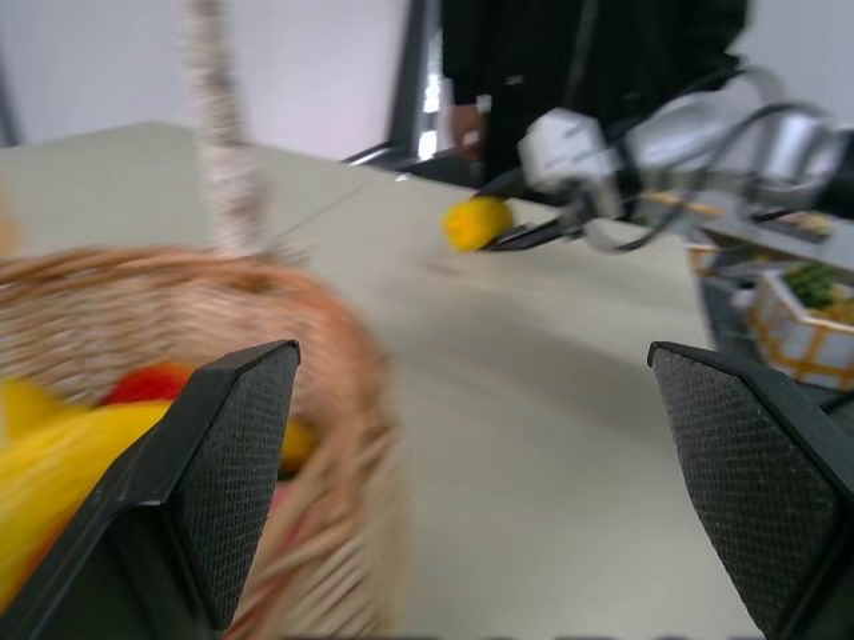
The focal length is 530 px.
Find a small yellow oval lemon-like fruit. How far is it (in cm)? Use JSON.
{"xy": [475, 220], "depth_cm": 44.3}
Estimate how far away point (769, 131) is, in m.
0.329
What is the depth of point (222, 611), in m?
0.068
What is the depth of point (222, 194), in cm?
20.1
